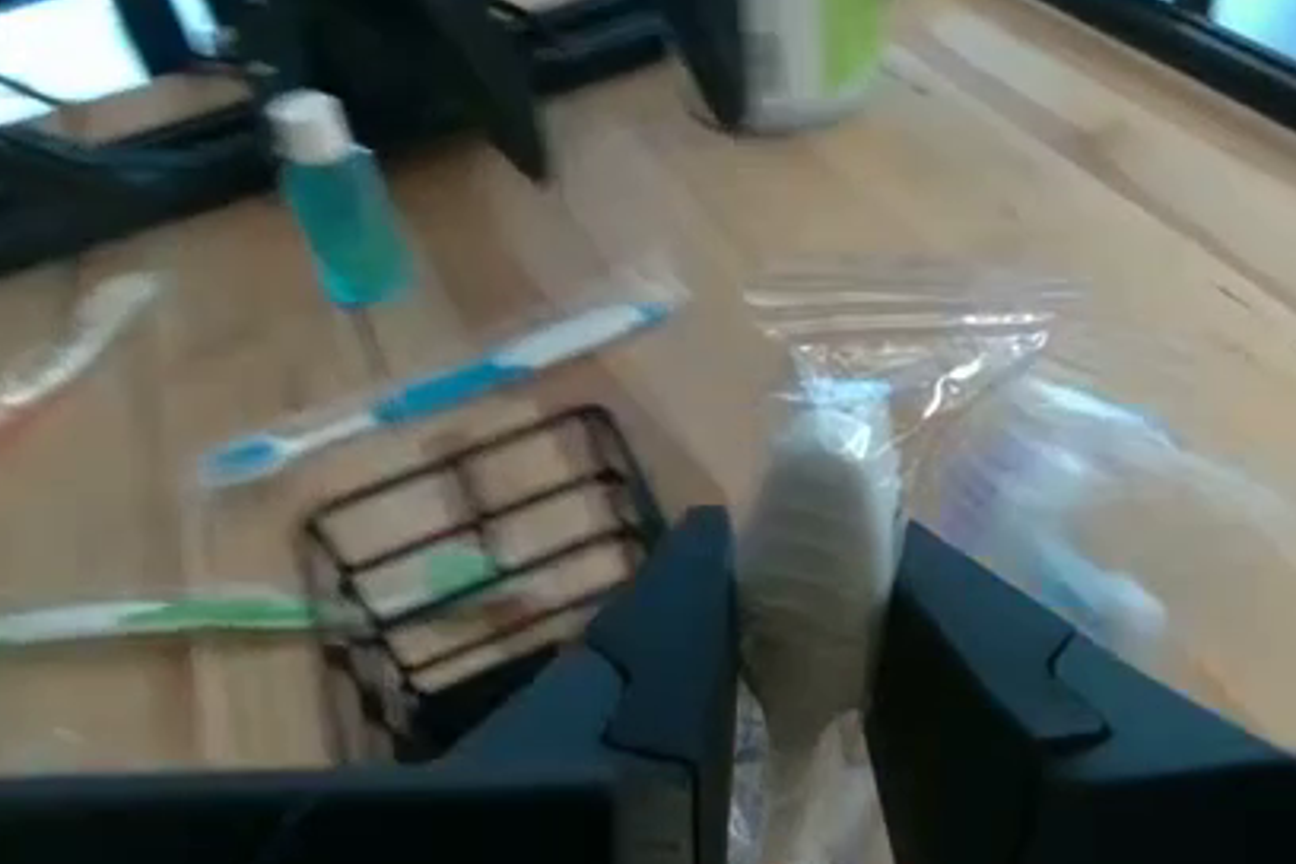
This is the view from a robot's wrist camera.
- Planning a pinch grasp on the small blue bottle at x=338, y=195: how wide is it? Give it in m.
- 0.040 meters
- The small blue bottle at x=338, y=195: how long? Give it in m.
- 0.094 meters
